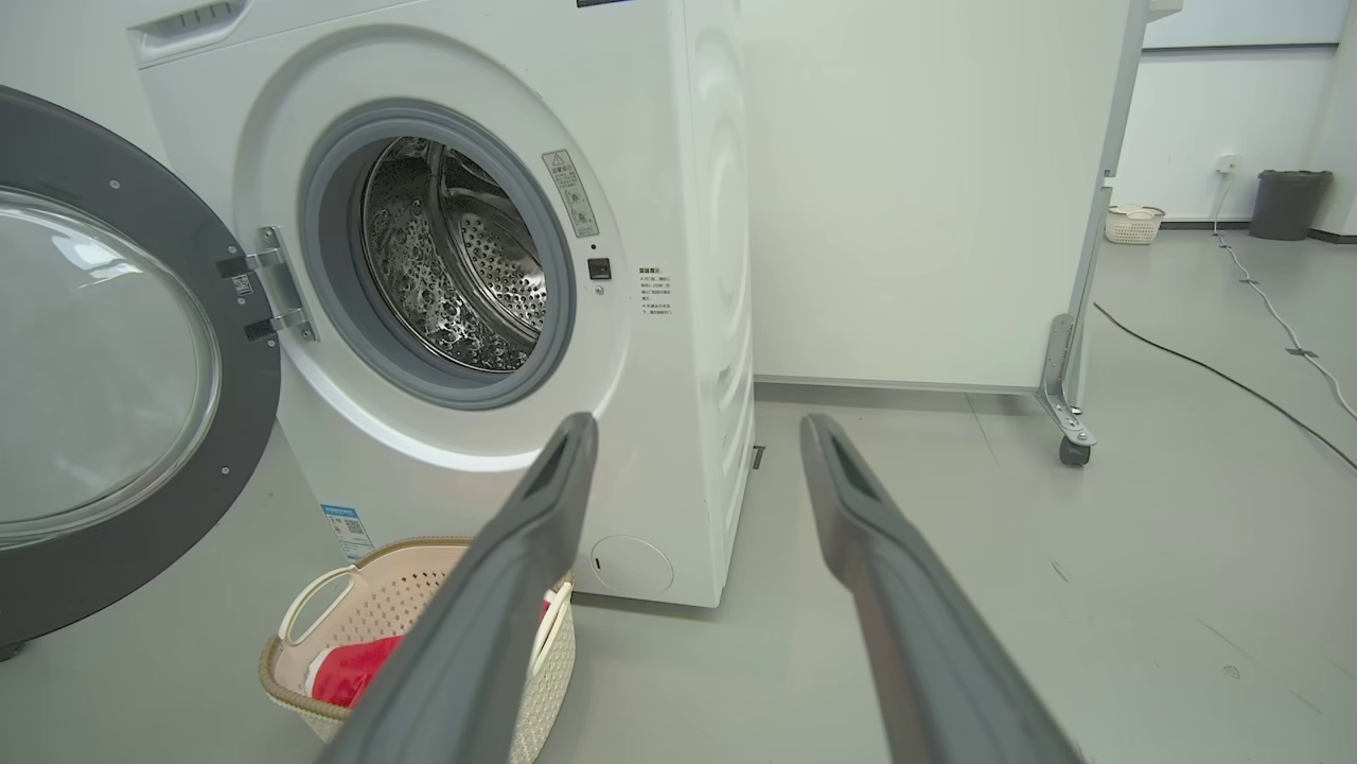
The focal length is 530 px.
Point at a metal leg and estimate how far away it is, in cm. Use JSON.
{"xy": [1076, 444], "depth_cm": 89.4}
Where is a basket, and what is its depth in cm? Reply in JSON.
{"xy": [398, 576], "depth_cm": 64.6}
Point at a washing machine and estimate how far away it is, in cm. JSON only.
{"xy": [515, 245], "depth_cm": 88.5}
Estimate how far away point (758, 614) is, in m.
0.693
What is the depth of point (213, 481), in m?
0.519
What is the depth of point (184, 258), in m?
0.488
